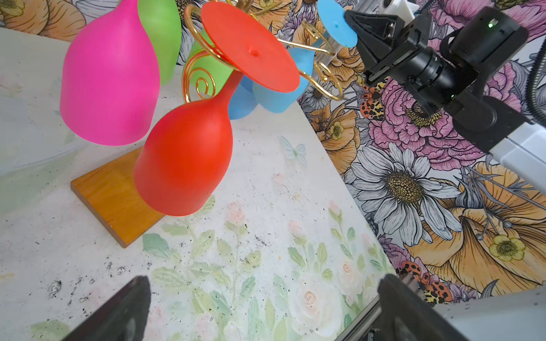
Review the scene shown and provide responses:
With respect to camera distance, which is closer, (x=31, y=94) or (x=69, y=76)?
(x=69, y=76)

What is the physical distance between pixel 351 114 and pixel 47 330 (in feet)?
2.857

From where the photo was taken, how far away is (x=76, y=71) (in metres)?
0.184

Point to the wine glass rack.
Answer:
(109, 197)

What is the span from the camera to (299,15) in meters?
0.703

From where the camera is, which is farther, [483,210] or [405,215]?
[405,215]

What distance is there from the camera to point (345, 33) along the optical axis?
0.314m

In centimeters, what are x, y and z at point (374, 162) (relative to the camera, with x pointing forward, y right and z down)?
(81.0, 34.1, -3.0)

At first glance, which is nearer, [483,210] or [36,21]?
[36,21]

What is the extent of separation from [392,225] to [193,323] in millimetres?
664

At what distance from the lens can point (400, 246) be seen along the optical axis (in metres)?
0.777

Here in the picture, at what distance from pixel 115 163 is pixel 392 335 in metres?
0.426

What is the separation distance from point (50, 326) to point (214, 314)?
0.201 meters

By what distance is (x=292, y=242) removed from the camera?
1.795ft

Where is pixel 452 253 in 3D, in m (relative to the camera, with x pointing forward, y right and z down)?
(0.683, 0.494, 0.211)

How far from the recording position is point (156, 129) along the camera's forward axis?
19.7cm

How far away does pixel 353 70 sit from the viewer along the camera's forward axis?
2.727ft

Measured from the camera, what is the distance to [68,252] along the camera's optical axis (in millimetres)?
314
